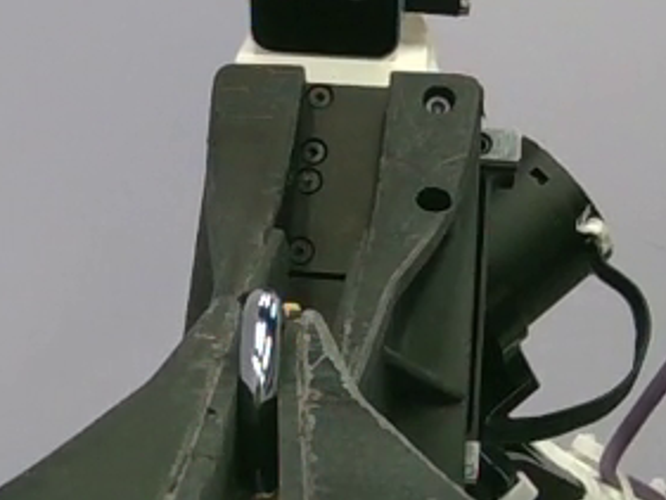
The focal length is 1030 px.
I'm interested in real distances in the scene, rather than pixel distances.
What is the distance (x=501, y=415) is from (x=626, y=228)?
491mm

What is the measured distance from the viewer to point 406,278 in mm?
202

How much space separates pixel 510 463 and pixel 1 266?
1.920 ft

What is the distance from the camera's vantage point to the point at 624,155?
2.597ft

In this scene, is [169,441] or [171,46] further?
[171,46]

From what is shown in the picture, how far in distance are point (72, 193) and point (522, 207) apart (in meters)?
0.560

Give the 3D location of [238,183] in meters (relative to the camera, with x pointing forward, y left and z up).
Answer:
(0.222, 0.021, 0.015)

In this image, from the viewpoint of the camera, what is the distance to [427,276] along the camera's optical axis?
225mm

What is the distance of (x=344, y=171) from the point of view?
0.794ft

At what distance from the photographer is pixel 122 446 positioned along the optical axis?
9.3 centimetres

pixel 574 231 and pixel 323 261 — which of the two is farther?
pixel 574 231

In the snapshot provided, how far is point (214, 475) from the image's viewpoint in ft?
0.324

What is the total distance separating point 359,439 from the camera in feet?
0.313

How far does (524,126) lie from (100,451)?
2.406 feet

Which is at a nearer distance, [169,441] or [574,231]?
[169,441]

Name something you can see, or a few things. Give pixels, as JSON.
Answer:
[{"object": "silver shackle", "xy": [261, 340]}]

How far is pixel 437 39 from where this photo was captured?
2.584ft

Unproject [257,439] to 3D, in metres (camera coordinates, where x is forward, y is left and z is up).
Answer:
(0.134, 0.010, -0.024)
